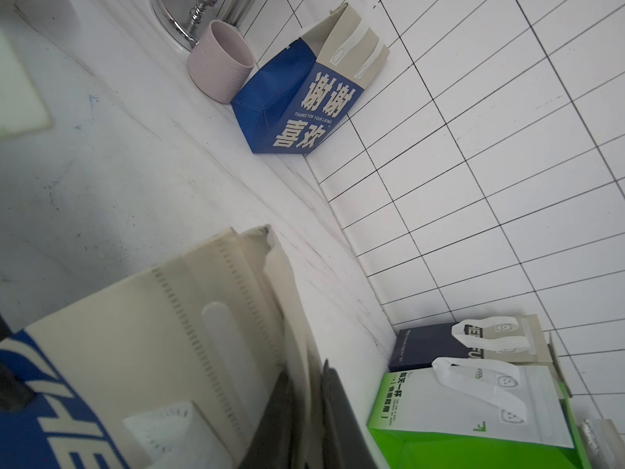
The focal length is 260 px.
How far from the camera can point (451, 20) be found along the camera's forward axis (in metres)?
0.48

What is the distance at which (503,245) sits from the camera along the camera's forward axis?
0.53 metres

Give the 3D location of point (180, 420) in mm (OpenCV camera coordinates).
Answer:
(-53, 70, 104)

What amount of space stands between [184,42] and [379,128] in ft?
1.39

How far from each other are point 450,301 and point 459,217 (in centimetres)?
18.6

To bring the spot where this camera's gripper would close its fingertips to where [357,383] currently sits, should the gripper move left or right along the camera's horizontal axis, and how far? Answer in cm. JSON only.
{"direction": "right", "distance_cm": 8.5}

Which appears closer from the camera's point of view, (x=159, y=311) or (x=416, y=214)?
(x=159, y=311)

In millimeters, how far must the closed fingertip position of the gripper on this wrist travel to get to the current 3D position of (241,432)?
33

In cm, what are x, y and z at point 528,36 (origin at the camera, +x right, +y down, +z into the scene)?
(35.6, -30.3, 43.5)

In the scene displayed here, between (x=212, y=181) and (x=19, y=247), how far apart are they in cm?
23.8

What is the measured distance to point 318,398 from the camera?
8.6 cm

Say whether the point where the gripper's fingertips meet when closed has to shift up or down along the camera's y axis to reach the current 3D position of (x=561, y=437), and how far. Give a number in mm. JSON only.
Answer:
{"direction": "down", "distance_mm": 175}

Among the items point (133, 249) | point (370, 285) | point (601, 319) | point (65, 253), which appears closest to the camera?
point (65, 253)

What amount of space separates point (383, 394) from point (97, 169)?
0.57 m

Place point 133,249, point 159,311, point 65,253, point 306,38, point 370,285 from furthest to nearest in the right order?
point 370,285 → point 306,38 → point 133,249 → point 65,253 → point 159,311

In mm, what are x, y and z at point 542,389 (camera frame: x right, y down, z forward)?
(322, 202, 370)

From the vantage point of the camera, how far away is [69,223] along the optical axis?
0.27 m

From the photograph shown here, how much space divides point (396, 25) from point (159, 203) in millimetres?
541

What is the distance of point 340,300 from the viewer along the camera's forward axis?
557 mm

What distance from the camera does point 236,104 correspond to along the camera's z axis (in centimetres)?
52.2

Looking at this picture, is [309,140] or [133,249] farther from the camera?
[309,140]

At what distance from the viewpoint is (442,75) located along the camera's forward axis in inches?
19.98

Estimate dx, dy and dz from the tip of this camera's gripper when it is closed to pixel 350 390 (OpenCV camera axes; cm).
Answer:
(6.9, 21.3, 38.1)

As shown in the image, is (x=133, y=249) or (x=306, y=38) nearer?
(x=133, y=249)

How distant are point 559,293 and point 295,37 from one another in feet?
2.12

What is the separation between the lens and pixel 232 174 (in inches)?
18.41

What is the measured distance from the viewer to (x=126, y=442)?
0.360ft
